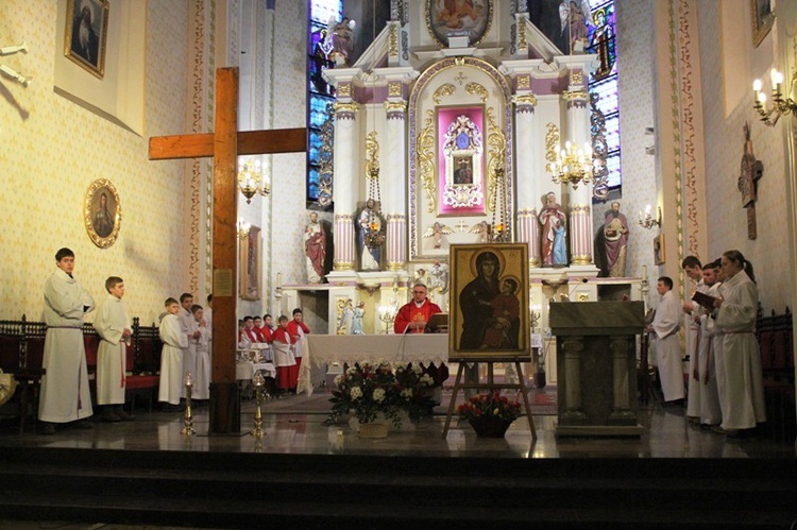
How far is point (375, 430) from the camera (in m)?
7.613
